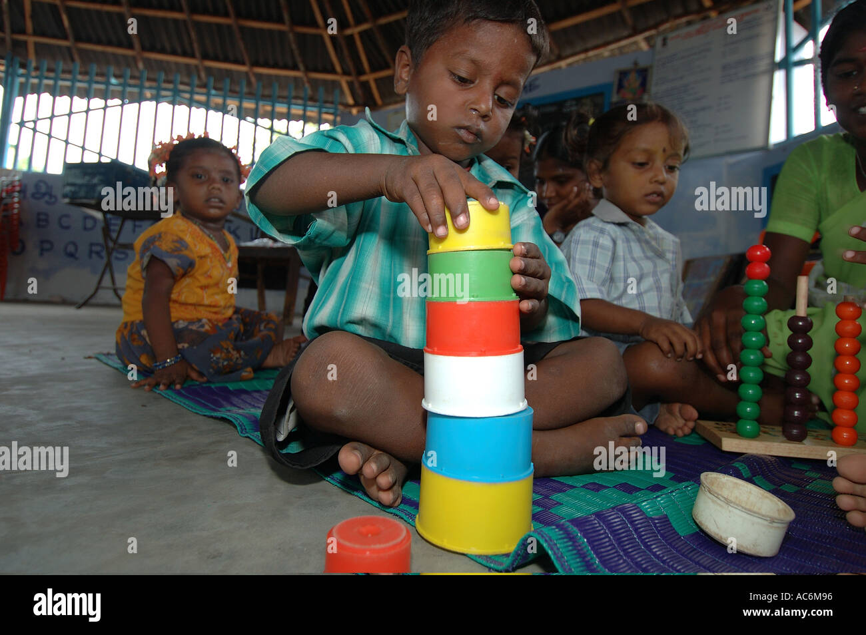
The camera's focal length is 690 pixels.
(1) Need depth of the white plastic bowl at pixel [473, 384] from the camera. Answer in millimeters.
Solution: 530 mm
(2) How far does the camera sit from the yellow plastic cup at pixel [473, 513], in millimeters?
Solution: 529 mm
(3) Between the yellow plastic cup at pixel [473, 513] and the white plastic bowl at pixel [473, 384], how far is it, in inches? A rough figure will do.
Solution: 4 in
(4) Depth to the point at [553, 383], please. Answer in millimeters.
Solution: 727 mm
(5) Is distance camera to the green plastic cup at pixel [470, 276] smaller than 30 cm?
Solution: no
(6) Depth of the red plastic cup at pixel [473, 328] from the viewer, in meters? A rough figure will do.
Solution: 0.53 m
